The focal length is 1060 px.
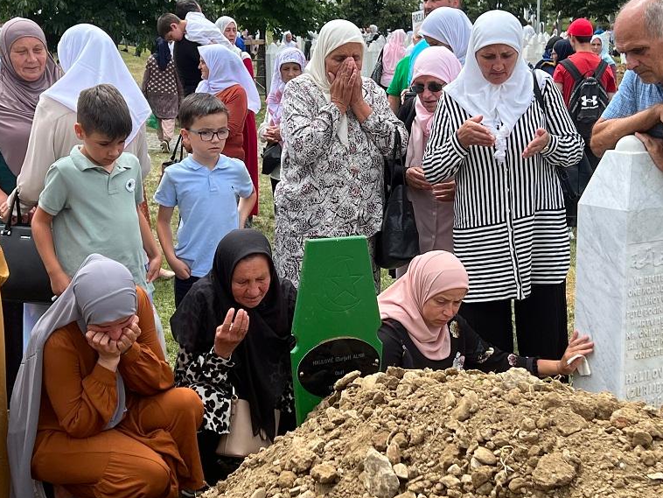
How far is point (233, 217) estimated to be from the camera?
599 cm

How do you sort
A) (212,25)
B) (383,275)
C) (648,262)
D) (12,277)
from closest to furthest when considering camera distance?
(648,262)
(12,277)
(383,275)
(212,25)

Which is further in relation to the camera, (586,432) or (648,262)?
(648,262)

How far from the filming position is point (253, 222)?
1009 cm

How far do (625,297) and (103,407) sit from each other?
6.82 feet

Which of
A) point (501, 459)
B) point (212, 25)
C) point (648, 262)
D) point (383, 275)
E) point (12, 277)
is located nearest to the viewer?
point (501, 459)

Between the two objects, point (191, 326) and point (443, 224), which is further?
point (443, 224)

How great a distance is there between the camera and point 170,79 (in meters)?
14.3

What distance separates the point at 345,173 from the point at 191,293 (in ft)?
3.62

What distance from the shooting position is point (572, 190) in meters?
6.15

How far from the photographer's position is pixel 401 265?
5416mm

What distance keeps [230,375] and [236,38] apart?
12670mm

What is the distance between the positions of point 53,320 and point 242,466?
0.95 metres

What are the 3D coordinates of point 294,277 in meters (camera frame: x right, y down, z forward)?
(-0.19, 0.15, 5.34)

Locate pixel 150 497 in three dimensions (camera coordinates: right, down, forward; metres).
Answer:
(-0.73, 1.00, 4.27)

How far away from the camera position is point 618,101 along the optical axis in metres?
4.44

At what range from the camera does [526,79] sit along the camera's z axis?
4838 millimetres

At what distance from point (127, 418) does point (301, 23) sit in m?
21.6

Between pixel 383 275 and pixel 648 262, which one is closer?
pixel 648 262

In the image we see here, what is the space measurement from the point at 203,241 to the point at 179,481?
1701 millimetres

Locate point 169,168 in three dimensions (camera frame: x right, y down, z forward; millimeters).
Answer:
(-908, -450, 5952)

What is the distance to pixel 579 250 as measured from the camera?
4.26m

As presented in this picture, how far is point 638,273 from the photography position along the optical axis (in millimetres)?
4019
